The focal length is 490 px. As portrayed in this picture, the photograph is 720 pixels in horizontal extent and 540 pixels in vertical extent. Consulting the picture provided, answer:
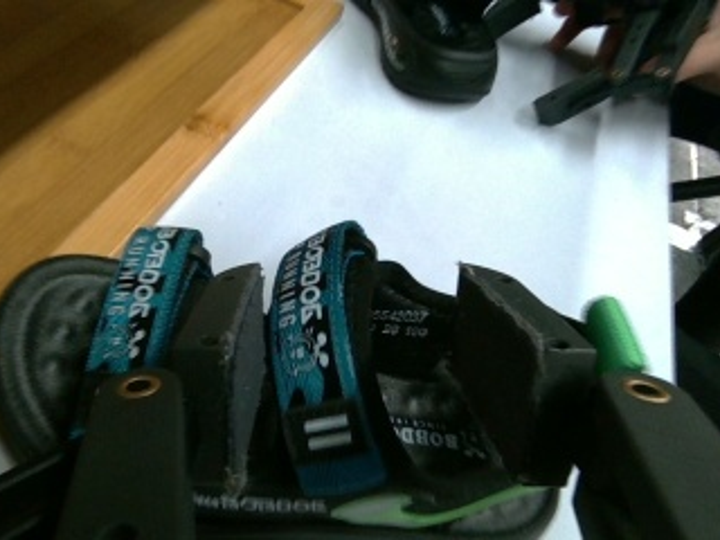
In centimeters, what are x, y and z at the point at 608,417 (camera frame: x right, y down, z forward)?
(3.2, 1.9, 6.6)

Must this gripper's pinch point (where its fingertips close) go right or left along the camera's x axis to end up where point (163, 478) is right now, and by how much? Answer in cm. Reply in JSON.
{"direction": "left", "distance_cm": 2.0}

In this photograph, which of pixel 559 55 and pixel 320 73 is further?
pixel 559 55

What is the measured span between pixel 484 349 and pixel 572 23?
355mm

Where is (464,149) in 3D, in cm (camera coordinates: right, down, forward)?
(6.2, -7.2, 29.9)

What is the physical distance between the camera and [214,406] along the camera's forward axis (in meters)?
0.071

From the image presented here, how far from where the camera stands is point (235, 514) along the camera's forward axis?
0.118 metres

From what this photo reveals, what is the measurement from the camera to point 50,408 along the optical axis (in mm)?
143

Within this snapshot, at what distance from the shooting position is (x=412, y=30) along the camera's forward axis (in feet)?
0.992

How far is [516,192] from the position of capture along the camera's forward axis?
291mm

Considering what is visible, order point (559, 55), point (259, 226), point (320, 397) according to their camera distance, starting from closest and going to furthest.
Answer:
point (320, 397), point (259, 226), point (559, 55)

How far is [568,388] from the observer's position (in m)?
0.076

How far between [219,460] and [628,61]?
326mm

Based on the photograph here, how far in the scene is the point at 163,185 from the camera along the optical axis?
0.700 feet

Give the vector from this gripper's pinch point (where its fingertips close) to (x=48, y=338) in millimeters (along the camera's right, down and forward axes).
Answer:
(-102, 15, 38)

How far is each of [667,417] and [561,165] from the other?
280 mm

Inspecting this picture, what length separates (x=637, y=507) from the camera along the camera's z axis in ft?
0.183

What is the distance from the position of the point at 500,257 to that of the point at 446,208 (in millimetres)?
38

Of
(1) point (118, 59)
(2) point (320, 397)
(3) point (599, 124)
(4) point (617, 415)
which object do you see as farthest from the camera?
(3) point (599, 124)

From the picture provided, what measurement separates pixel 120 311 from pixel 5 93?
6.62 inches

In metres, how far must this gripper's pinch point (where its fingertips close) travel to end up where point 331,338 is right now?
0.014

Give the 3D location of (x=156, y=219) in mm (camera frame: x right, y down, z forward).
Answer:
(-91, -22, 210)

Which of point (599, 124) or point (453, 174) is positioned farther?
point (599, 124)

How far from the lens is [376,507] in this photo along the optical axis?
127 millimetres

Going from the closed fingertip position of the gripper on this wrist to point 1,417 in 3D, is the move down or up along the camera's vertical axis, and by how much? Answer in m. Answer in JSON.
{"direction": "down", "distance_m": 0.039}

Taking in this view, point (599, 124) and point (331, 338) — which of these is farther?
point (599, 124)

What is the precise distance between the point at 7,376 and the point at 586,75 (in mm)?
335
